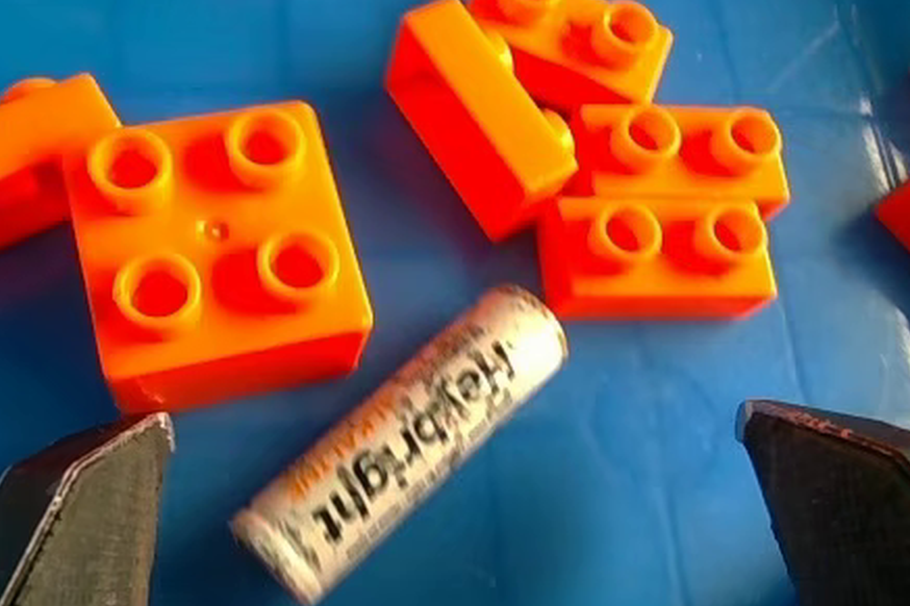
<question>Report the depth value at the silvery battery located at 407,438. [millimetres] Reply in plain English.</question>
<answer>From where the picture was taken, the silvery battery located at 407,438 is about 98 mm away.</answer>
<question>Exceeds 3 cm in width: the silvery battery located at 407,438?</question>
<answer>No</answer>
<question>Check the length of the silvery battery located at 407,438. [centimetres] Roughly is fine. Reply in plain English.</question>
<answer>In the real world, the longest dimension of the silvery battery located at 407,438 is about 5 cm.</answer>
